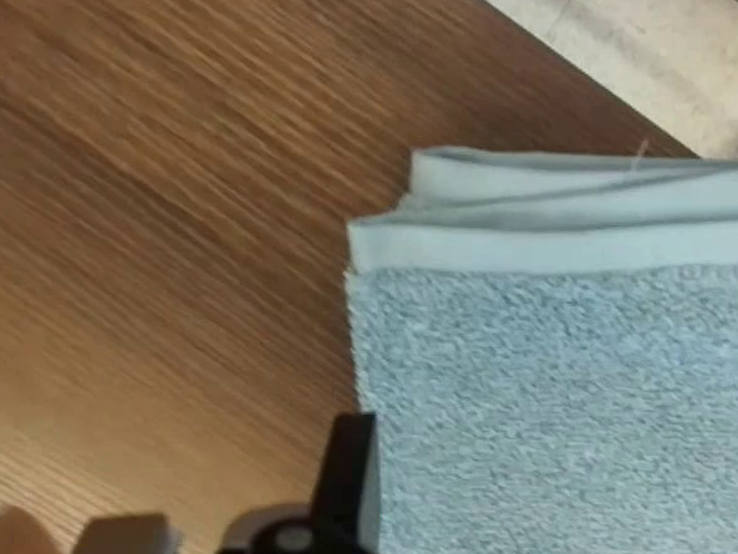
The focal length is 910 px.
The point at x=513, y=277 is at a depth of 28 cm.
The straight-line distance between the point at x=410, y=430 and the point at x=513, y=156 is 10 cm.
From the viewpoint of this photo, the point at x=513, y=156 is 29 cm away.
The estimated distance from the point at x=513, y=277 to the point at x=441, y=408 is 5 cm.
The photo places the point at x=551, y=511 at a depth of 30 cm.
